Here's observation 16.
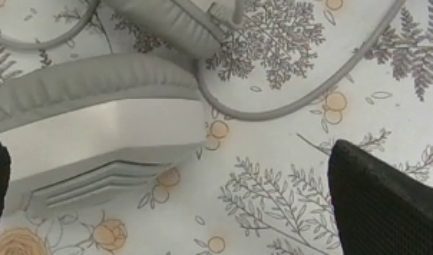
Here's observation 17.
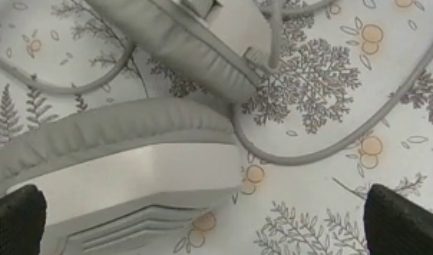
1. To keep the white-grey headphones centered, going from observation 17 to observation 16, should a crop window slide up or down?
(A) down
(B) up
B
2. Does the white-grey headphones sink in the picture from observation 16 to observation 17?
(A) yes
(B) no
A
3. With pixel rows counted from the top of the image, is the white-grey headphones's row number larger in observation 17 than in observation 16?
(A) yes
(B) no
A
